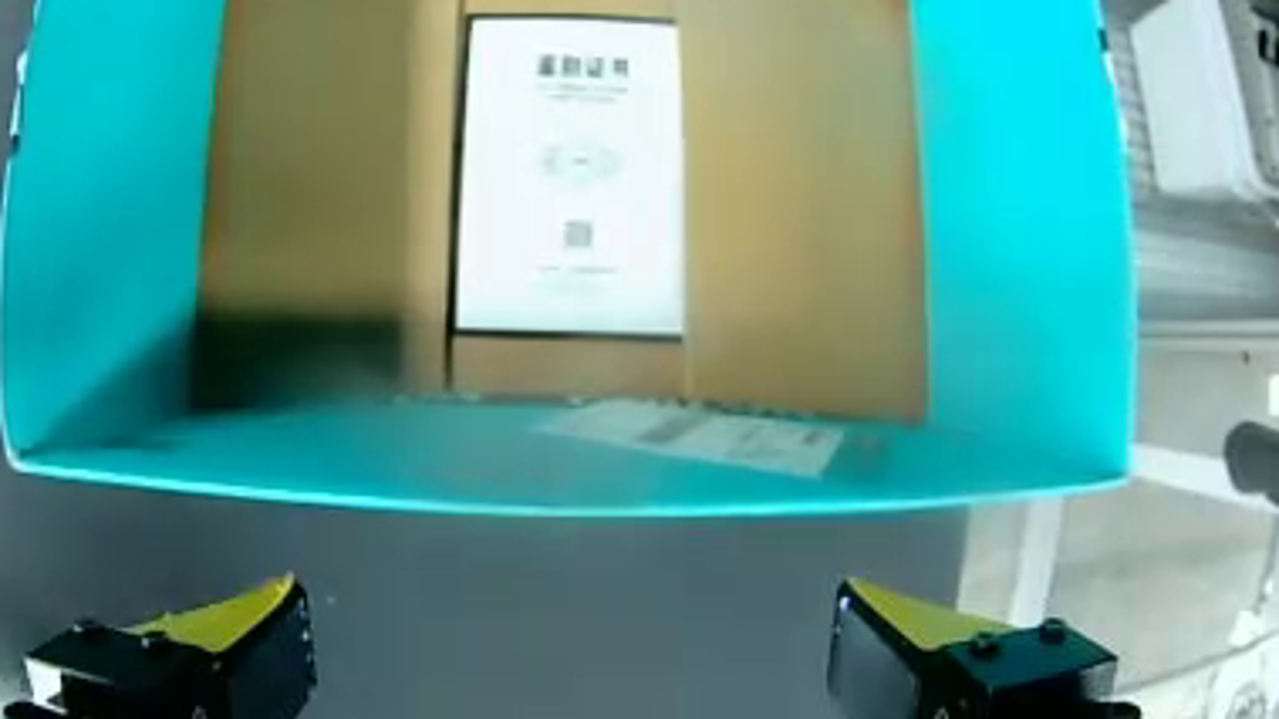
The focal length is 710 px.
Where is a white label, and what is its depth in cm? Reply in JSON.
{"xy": [568, 244], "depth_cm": 34.6}
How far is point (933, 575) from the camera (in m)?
0.355
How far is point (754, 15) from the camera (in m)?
0.344
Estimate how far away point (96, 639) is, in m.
0.069
